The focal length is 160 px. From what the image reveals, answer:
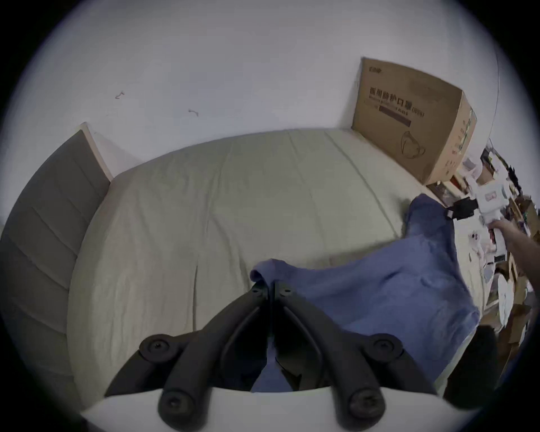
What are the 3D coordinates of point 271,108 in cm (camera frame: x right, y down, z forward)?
(0.6, -53.4, 67.4)

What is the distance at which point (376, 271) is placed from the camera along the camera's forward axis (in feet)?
0.83

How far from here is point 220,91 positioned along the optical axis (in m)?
0.54

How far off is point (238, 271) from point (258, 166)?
1.188ft

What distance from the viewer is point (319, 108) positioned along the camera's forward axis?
72.6cm

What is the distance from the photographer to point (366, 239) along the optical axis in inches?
13.17

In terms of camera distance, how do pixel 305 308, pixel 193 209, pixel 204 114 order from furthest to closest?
1. pixel 204 114
2. pixel 193 209
3. pixel 305 308

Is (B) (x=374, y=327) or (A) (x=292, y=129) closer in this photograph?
(B) (x=374, y=327)

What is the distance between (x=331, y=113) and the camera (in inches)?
29.89

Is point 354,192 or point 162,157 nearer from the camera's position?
point 354,192

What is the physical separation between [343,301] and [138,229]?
538 mm

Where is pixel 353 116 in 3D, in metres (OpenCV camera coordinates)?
(0.527, -0.637, 0.801)

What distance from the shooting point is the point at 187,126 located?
61.4 centimetres

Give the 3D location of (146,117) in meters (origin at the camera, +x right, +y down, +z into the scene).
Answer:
(-0.571, -0.460, 0.493)

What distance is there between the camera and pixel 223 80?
1.671 ft

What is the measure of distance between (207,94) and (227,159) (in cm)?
34.7

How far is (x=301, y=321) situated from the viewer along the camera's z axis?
6.2cm

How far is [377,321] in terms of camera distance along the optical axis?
21.4cm

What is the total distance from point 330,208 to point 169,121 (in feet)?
2.53

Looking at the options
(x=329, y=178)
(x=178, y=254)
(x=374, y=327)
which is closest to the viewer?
(x=374, y=327)

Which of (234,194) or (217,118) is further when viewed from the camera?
(217,118)

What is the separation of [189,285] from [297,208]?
304 mm

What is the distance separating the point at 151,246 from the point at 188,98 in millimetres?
630
